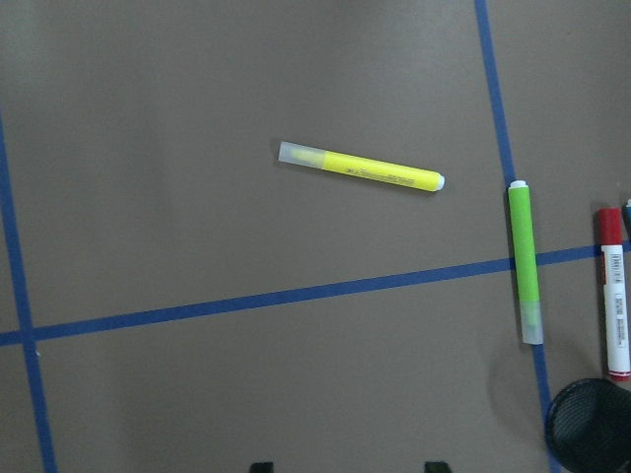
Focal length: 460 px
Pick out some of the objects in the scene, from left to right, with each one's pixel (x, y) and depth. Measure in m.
1. yellow highlighter: [345, 164], 0.367 m
2. green highlighter: [519, 192], 0.371 m
3. black mesh cup: [588, 428], 0.369 m
4. red and white marker: [609, 219], 0.377 m

